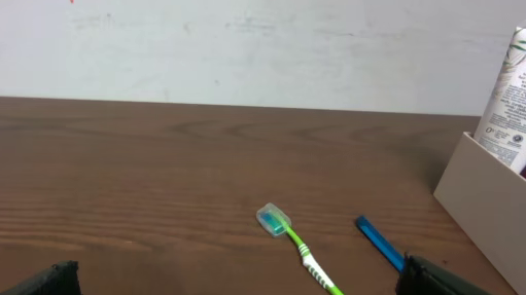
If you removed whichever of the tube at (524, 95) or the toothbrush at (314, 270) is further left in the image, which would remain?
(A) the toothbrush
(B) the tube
(B)

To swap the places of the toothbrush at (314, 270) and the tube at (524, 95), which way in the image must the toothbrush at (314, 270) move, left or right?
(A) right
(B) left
(A)

